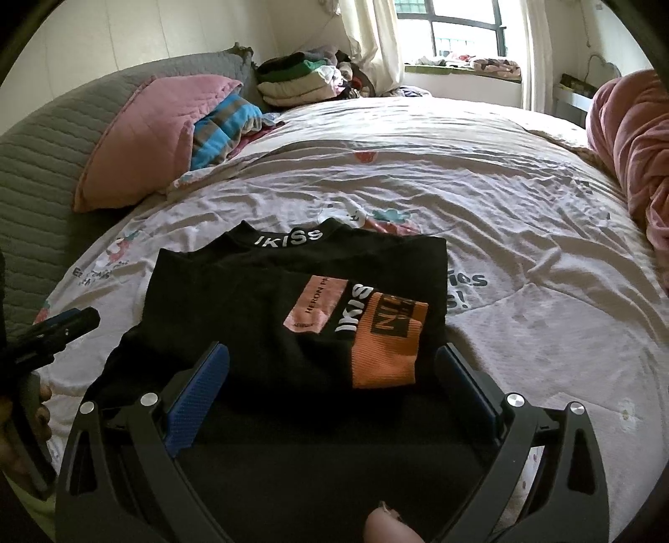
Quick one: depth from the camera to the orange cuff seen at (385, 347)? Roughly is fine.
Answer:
The orange cuff seen at (385, 347) sits about 20 centimetres away.
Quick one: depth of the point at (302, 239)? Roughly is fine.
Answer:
The point at (302, 239) sits about 33 centimetres away.
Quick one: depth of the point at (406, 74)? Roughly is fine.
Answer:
The point at (406, 74) sits about 187 centimetres away.
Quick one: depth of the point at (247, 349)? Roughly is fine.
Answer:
The point at (247, 349) sits about 21 centimetres away.
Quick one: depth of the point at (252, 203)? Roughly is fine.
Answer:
The point at (252, 203) sits about 44 centimetres away.
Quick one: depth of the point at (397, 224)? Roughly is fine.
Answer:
The point at (397, 224) sits about 33 centimetres away.
